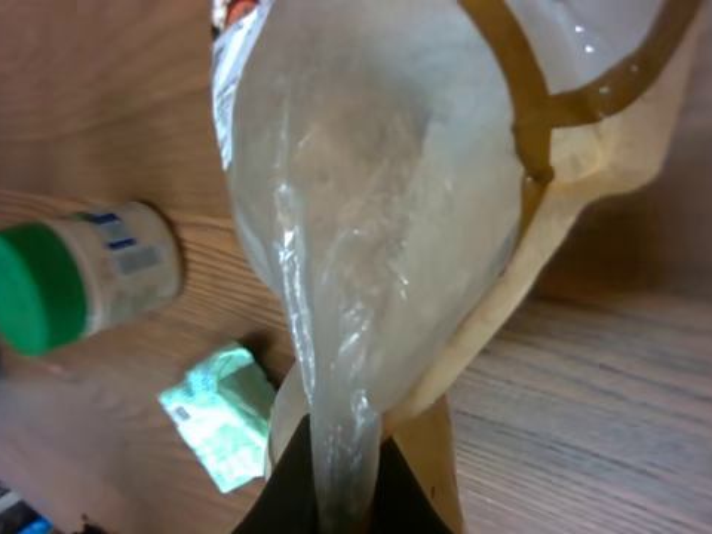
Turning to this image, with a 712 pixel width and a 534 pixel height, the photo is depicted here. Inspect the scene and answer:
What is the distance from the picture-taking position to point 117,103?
281mm

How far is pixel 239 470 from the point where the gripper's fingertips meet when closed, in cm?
22.9

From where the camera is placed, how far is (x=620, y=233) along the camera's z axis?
0.159 metres

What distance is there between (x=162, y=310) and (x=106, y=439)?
195 millimetres

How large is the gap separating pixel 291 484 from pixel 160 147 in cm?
25.0

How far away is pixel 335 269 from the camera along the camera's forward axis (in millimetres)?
80

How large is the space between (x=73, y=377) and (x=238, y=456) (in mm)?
233

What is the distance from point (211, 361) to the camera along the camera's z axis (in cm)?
26.9

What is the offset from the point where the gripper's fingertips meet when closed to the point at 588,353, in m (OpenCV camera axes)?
(0.086, -0.002, 0.082)

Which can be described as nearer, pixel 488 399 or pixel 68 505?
pixel 488 399

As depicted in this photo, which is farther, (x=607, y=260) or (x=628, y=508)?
(x=628, y=508)

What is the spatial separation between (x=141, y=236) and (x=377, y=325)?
0.229m

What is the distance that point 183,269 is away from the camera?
293 millimetres

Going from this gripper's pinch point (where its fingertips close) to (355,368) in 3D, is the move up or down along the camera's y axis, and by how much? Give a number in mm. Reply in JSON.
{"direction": "up", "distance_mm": 19}

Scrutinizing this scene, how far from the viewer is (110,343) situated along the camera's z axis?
0.373 m

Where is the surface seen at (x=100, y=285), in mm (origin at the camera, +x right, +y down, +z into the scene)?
(-129, 9, 243)

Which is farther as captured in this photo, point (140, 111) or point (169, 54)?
point (140, 111)

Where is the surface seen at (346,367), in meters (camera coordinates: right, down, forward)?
(-0.001, 0.015, 0.075)

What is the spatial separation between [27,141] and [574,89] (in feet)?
1.215

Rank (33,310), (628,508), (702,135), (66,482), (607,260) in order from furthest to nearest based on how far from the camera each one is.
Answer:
(66,482)
(33,310)
(628,508)
(607,260)
(702,135)

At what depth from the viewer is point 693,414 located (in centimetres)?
16.4

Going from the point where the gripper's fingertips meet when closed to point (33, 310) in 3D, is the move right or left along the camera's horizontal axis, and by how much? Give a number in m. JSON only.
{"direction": "left", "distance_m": 0.154}

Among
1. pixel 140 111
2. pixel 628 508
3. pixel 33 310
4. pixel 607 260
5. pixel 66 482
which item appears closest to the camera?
pixel 607 260

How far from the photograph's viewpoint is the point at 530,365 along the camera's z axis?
0.191 meters

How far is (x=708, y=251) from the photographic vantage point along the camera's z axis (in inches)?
5.82

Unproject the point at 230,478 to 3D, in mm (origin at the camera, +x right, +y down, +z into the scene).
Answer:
(-78, 132, 300)

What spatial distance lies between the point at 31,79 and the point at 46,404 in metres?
0.325
